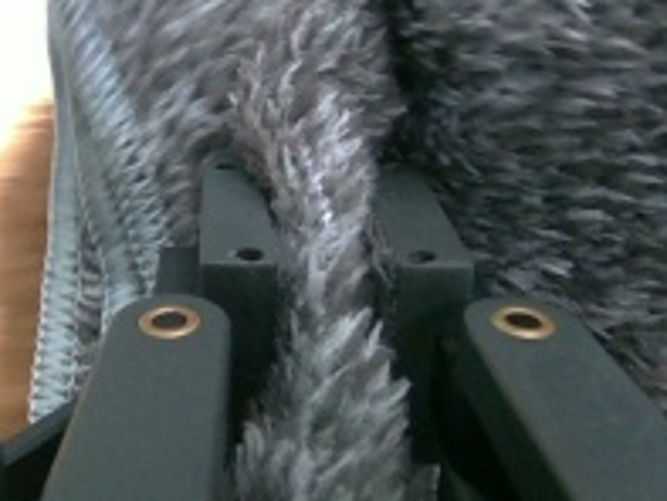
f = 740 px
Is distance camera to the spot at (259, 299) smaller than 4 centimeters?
no
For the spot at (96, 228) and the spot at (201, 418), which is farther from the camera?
the spot at (96, 228)
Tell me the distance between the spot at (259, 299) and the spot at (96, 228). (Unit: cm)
5.3 centimeters
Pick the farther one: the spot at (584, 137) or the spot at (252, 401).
the spot at (584, 137)
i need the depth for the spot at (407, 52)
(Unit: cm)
11.3 centimeters
